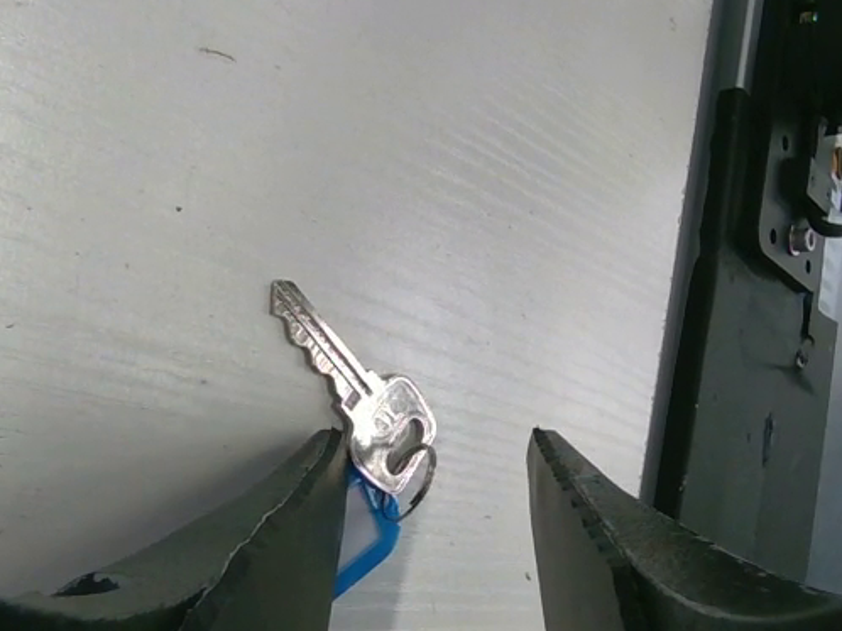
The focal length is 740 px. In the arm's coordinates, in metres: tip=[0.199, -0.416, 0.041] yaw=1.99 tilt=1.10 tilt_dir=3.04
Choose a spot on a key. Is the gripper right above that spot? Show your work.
Key: pixel (382, 408)
Spot straight below the gripper: (392, 442)
Offset right in the image ≈ -0.003 m
Offset up in the image ≈ 0.008 m
Image right, in the arm's axes = (cos(yaw), sin(yaw)) = (cos(1.99), sin(1.99)) = (-0.407, 0.913)
Image up, in the arm's axes = (-sin(yaw), cos(yaw)) = (-0.913, -0.407)
Move = offset right × image right + offset up × image up = -0.003 × (-0.407, 0.913) + 0.008 × (-0.913, -0.407) = (-0.006, -0.006) m
Goal = tip + move = (0.199, -0.416) + (-0.006, -0.006) = (0.193, -0.422) m
Length of the move = √((-0.006)² + (-0.006)²) = 0.008 m
Lined up (within 0.02 m)? 0.008 < 0.02, so yes
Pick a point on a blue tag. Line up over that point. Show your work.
Blue tag: pixel (372, 511)
Spot straight below the gripper: (392, 442)
Offset right in the image ≈ -0.004 m
Offset up in the image ≈ -0.015 m
Image right, in the arm's axes = (cos(yaw), sin(yaw)) = (cos(1.99), sin(1.99)) = (-0.407, 0.913)
Image up, in the arm's axes = (-sin(yaw), cos(yaw)) = (-0.913, -0.407)
Move = offset right × image right + offset up × image up = -0.004 × (-0.407, 0.913) + (-0.015) × (-0.913, -0.407) = (0.015, 0.002) m
Goal = tip + move = (0.199, -0.416) + (0.015, 0.002) = (0.214, -0.414) m
Length of the move = √(0.015² + 0.002²) = 0.015 m
Lined up before moving (within 0.02 m)? 0.015 < 0.02, so yes
